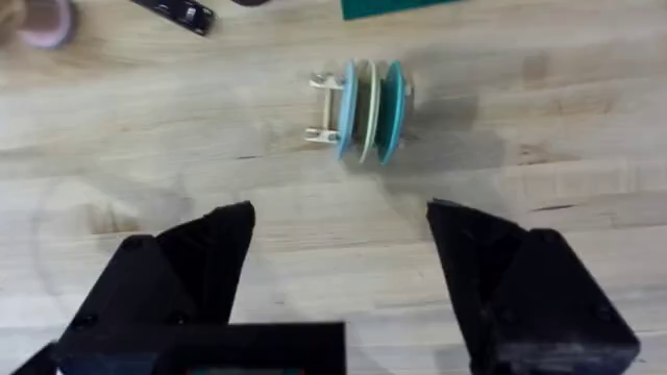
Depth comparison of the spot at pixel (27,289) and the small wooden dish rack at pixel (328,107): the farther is the spot at pixel (27,289).
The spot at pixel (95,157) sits 54.6 cm from the camera.
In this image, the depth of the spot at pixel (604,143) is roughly 46.8 cm.
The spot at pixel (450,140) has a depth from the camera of 48.8 cm.
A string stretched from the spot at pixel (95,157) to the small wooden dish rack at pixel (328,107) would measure 34.6 cm.
